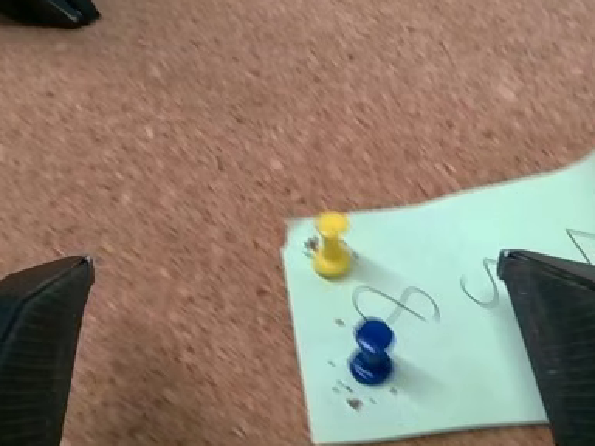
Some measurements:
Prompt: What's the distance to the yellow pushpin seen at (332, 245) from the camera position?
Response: 12.3 cm

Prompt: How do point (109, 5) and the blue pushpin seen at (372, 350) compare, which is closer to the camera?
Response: the blue pushpin seen at (372, 350)

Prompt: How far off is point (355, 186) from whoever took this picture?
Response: 14.3 cm

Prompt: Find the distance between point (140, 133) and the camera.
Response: 15.7 cm

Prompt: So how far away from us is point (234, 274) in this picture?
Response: 12.9 cm

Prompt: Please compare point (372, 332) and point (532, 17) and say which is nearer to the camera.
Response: point (372, 332)

